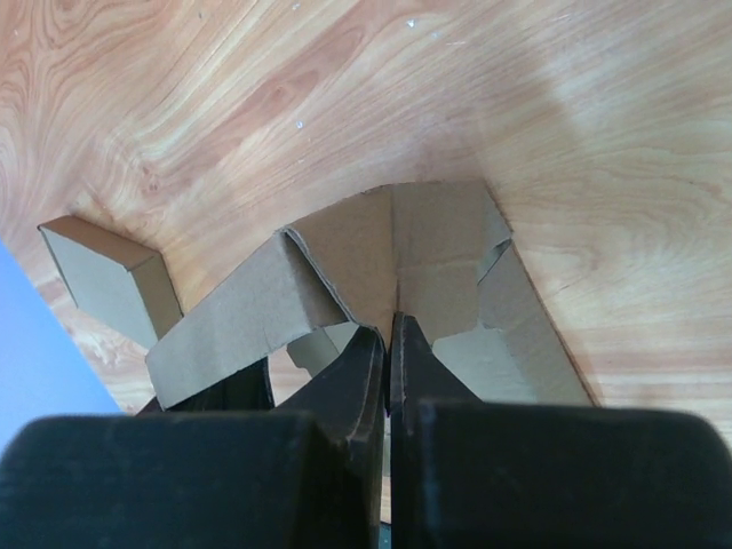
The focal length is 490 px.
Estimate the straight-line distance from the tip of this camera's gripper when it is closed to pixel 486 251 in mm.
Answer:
49

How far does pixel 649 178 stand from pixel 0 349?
2.389ft

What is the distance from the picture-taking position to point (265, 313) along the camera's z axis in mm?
135

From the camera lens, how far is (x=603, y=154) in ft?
0.452

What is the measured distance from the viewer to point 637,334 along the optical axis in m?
0.158

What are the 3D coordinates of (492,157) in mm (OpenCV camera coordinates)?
(42, -39, 160)

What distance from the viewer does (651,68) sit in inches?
4.75

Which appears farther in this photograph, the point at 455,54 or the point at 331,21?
the point at 331,21

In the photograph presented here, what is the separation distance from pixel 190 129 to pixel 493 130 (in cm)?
16.8

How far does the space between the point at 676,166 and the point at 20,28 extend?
0.377 m

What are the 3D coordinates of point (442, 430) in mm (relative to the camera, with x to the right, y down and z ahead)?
(5, 11, 33)

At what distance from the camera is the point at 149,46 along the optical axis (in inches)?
9.57

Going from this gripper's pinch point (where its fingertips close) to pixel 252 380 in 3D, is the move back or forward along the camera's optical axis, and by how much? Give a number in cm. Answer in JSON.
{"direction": "forward", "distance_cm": 8.0}

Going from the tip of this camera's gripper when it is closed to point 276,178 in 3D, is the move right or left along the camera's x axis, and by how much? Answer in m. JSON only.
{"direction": "left", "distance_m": 0.043}

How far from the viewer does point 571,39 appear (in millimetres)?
129

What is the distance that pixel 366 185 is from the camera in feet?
0.657

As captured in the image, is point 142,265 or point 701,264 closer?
point 701,264

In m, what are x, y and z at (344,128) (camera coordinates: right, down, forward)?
(-0.008, -0.057, 0.192)

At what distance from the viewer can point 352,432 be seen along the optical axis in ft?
0.219

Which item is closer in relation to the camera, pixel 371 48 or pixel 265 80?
pixel 371 48

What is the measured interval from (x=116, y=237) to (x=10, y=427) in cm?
40.9

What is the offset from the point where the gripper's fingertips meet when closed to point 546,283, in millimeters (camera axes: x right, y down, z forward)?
(63, -14, 20)

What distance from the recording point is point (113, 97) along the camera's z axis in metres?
0.287

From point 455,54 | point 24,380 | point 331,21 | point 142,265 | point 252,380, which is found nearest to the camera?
point 455,54

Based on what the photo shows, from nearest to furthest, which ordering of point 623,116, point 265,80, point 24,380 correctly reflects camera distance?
point 623,116 → point 265,80 → point 24,380

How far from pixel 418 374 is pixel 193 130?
8.22 inches

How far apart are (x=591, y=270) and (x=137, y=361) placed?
1.545 feet
